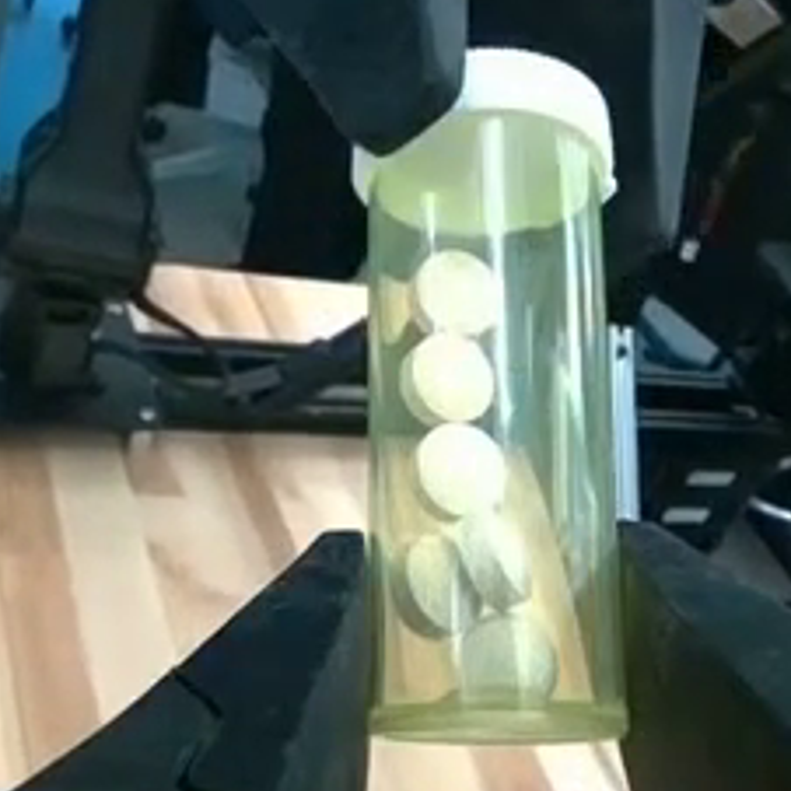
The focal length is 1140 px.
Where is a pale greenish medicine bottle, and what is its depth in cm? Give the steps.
Pixel: (491, 344)
Edge pixels: (482, 50), (496, 739)
Size in the image = √((496 - 482)² + (739 - 50)²) = 689 px
Real size ≈ 6.2 cm
Depth = focal length × real size / size in the image = 1140 × 6.2 / 689 = 10.3 cm
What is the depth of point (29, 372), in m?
0.646
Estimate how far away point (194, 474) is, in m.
0.679
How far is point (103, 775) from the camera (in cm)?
6.1
